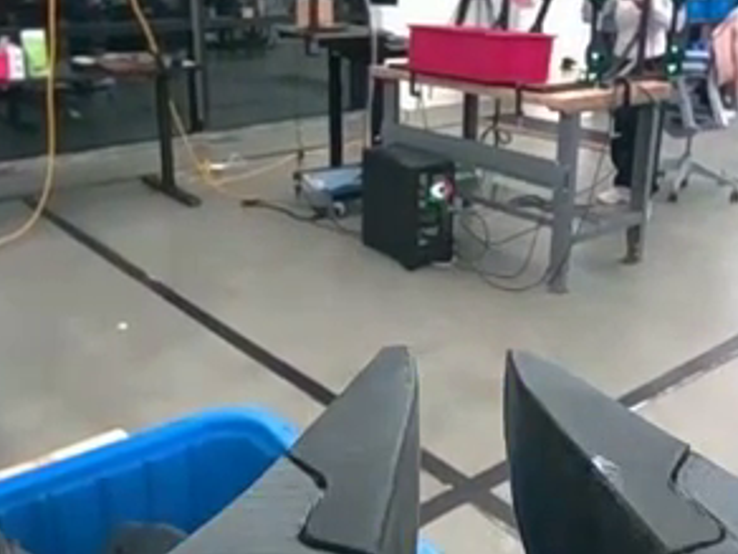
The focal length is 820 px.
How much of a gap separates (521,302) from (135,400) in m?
1.639

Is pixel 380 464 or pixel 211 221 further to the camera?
pixel 211 221

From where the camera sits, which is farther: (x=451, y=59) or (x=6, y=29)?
(x=6, y=29)

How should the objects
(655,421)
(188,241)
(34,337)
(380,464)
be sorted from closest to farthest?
(380,464) → (655,421) → (34,337) → (188,241)

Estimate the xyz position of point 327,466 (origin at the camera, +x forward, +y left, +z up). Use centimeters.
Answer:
(7.3, 0.4, -1.6)

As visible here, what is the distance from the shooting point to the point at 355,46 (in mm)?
4293

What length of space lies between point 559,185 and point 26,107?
3.523 meters

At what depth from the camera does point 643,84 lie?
3566 millimetres

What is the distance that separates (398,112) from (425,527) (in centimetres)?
259.5

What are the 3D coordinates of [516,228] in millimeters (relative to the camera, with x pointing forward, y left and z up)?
(4085, -739, 242)

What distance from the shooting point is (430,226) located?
3.827 metres

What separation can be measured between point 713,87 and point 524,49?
5.940 feet

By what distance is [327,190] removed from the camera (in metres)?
4.550

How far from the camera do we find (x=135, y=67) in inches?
177.35

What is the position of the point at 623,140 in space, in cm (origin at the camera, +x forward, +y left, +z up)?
(383.1, -120.3, 64.7)

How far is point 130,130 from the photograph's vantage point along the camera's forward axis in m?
5.581

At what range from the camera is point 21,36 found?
13.360 ft

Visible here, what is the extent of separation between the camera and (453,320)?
3.388 metres

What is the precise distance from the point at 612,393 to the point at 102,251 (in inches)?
105.03

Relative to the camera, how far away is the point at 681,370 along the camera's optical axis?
2.958 meters

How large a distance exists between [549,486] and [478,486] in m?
2.357

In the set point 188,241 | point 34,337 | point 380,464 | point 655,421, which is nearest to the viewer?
point 380,464
